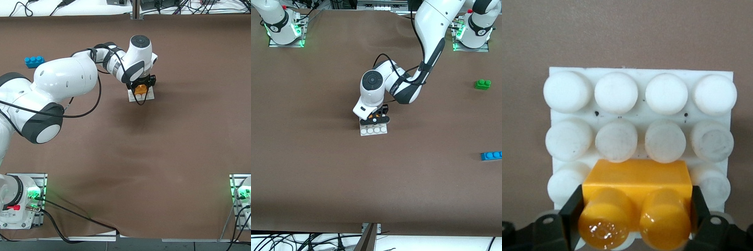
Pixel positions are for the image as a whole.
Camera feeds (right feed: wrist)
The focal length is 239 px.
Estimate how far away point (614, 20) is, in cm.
16.7
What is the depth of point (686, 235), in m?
0.120
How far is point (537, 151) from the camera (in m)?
0.178
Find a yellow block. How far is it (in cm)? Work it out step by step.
Location: (640, 176)
Edge pixels: (635, 230), (635, 159)
Apparent size = 230 - 159 = 71 px
Physical size: about 4.4 cm
Distance = focal length * physical size / apparent size = 239 * 4.4 / 71 = 14.8 cm
